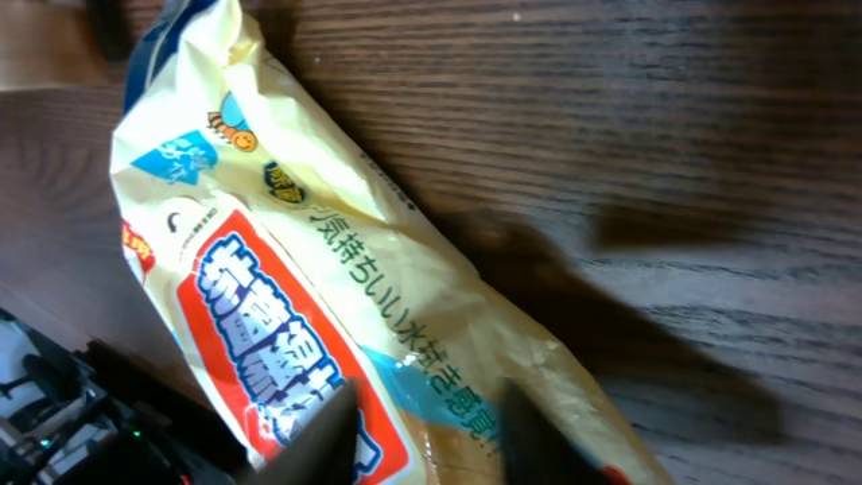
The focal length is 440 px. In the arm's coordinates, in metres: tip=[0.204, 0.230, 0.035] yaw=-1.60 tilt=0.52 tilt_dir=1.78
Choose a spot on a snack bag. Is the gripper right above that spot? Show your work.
Snack bag: at (313, 290)
Where the gripper would land: (436, 385)
Gap right in the picture ≈ -0.036 m
Gap up in the picture ≈ 0.012 m
Picture right, in the arm's axes = (cos(yaw), sin(yaw)) = (cos(-1.60), sin(-1.60)) = (-0.029, -1.000)
Picture up, in the arm's axes = (-sin(yaw), cos(yaw)) = (1.000, -0.029)
Move = gap right · picture right + gap up · picture up = -0.036 · (-0.029, -1.000) + 0.012 · (1.000, -0.029) = (0.013, 0.036) m
New position = tip + move = (0.204, 0.230) + (0.013, 0.036) = (0.217, 0.266) m
Length of the move = √(0.013² + 0.036²) = 0.038 m
Lined up (within 0.02 m)? 0.038 ≥ 0.02, so no
